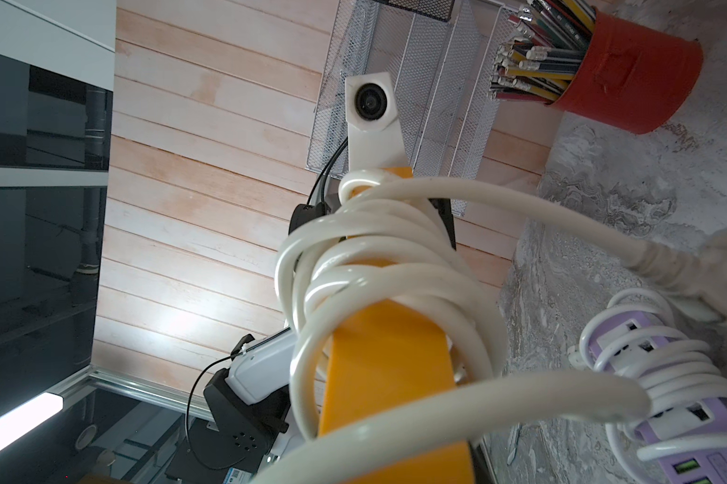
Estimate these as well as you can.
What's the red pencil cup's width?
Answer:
roughly 11.1 centimetres
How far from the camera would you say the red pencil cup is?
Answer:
roughly 32.4 centimetres
